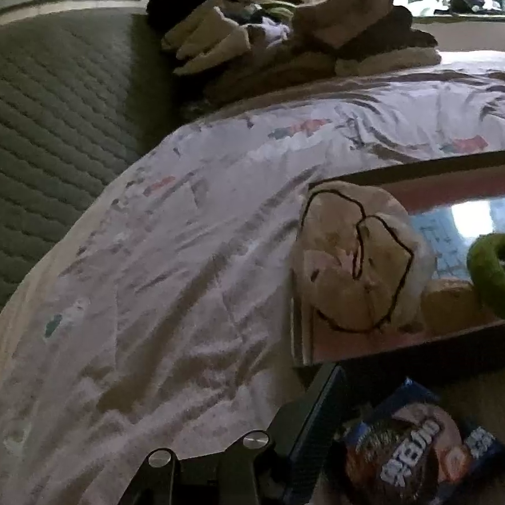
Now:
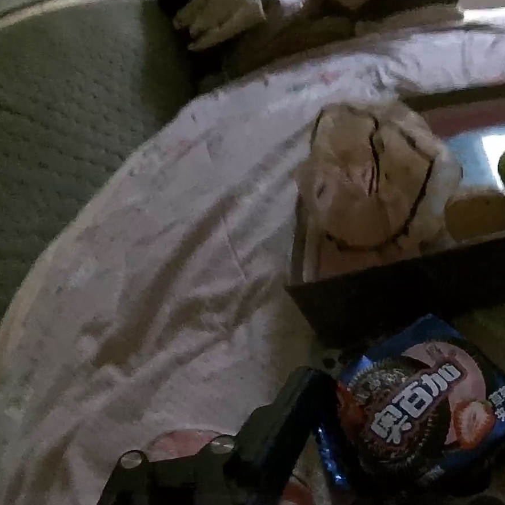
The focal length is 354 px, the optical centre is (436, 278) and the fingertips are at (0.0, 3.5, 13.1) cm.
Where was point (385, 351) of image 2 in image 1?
[378, 415]
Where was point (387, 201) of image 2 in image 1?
[372, 288]
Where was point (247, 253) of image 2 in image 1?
[243, 316]
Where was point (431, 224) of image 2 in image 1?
[409, 309]
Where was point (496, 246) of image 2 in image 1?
[462, 338]
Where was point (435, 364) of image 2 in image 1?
[419, 421]
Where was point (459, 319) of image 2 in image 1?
[434, 386]
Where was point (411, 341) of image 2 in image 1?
[397, 405]
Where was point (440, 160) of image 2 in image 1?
[419, 254]
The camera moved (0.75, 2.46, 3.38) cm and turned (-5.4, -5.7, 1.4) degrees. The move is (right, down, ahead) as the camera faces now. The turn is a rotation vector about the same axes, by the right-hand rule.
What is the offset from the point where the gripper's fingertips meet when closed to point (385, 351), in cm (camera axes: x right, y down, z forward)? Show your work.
Match in image 1: (378, 415)
Lens distortion: too large to triangulate
Depth ≈ 11.4 cm
Right of the camera = (x − centre x) × depth / focal length = (385 − 436) × 11.4 / 354 = -1.6 cm
Down from the camera = (y − centre y) × depth / focal length = (351 − 278) × 11.4 / 354 = 2.4 cm
Offset = (right, down, depth) − fingertips = (-1.6, 2.4, 11.4) − (0.0, 3.5, 13.1) = (-1.6, -1.1, -1.7) cm
If I closed now, would that point be between the fingertips? maybe
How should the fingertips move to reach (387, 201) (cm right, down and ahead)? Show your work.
Match in image 1: (372, 288)
Lens distortion: small
Without the rotation = (372, 288) rotated by (5.4, 5.7, -1.4) degrees = (408, 256)
Disparity in y = 256 − 201 = 55 px
Pixels from centre = 256 − 278 = -22 px
Depth = (focal length × move down − pixels from centre × move ahead) / disparity = (354 × 2.46 − (-22) × 3.38) / 55 = (870.84 − (-74.36)) / 55 = 945.2 / 55 = 17.2 cm
Right of the camera = (x − centre x) × depth / focal length = (387 − 436) × 17.2 / 354 = -2.4 cm
Down from the camera = (y − centre y) × depth / focal length = (201 − 278) × 17.2 / 354 = -3.7 cm
Offset = (right, down, depth) − fingertips = (-2.4, -3.7, 17.2) − (0.0, 3.5, 13.1) = (-2.4, -7.2, 4.1) cm
If I closed now, would that point be between the fingertips? no
